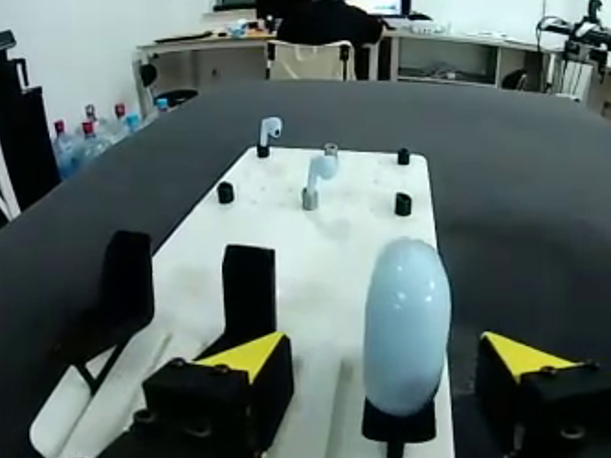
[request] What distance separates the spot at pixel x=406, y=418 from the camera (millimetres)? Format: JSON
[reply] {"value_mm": 97}
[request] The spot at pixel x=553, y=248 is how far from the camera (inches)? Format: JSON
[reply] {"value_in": 8.0}
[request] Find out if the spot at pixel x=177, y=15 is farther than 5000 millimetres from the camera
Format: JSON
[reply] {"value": false}
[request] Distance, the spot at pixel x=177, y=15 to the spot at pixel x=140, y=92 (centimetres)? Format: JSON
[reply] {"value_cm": 77.4}
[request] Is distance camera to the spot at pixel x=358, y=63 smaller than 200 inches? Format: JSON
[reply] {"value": true}
